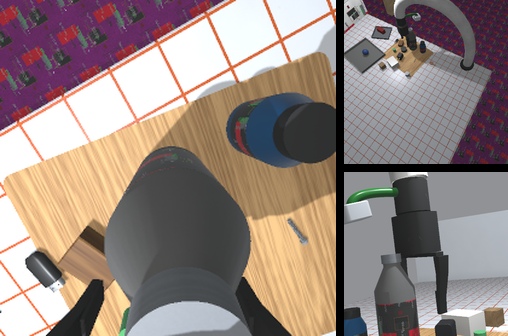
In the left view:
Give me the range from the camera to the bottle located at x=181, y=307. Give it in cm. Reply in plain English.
The bottle located at x=181, y=307 has a depth from the camera of 5.4 cm.
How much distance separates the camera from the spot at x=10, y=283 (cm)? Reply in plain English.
The spot at x=10, y=283 sits 24.2 cm from the camera.
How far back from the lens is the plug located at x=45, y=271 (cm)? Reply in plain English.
The distance from the camera to the plug located at x=45, y=271 is 22.7 cm.
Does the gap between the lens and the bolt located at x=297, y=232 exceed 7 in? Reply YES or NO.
YES
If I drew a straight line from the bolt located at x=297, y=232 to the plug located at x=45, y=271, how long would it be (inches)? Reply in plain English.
The bolt located at x=297, y=232 and the plug located at x=45, y=271 sit about 8.9 in from each other.
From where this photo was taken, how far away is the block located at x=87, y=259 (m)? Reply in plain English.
The distance from the camera to the block located at x=87, y=259 is 0.210 m.
